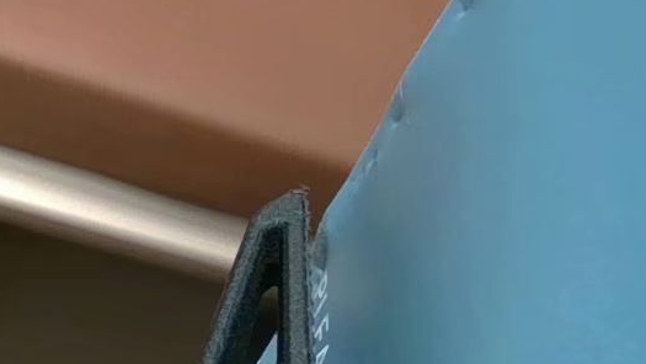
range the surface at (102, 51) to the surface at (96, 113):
5.1 cm.
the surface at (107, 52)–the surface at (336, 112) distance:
19.4 cm.
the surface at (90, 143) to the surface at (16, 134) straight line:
5.9 cm.
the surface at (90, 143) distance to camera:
62.8 cm.
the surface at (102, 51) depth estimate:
62.7 cm.
